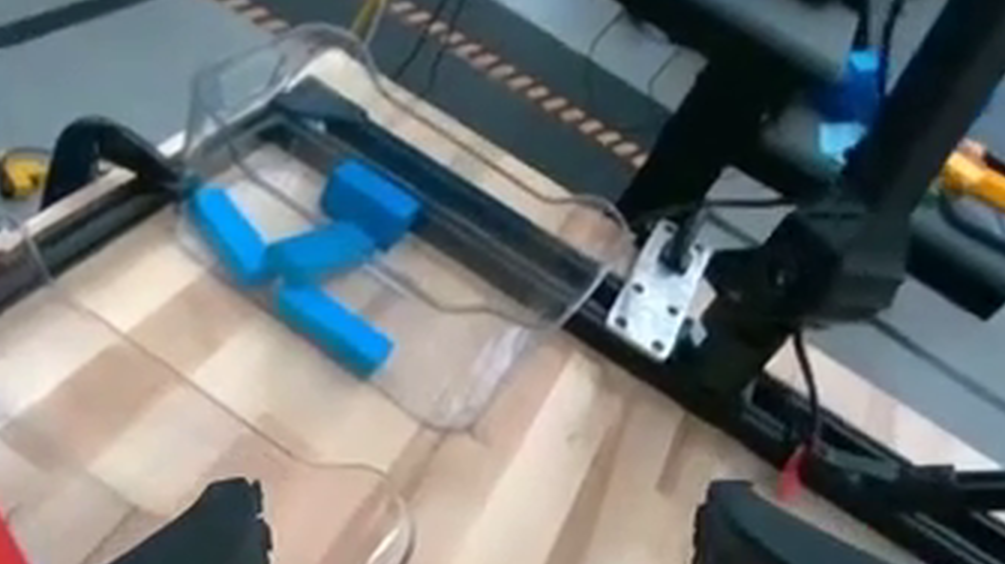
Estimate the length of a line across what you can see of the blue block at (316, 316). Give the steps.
True size ~ 7.7 cm
Opposite edges: (280, 289), (381, 363)
Size in pixels = sqrt((381 - 280)**2 + (363 - 289)**2) = 125 px
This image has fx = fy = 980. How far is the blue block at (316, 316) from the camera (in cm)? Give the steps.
Distance from the camera = focal length * true size / size in pixels = 980 * 7.7 / 125 = 60.4 cm
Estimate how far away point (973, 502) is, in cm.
64.1
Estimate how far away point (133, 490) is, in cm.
47.0
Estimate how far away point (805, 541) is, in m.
0.088
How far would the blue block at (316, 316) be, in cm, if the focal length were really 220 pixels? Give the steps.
Distance from the camera = focal length * true size / size in pixels = 220 * 7.7 / 125 = 13.6 cm
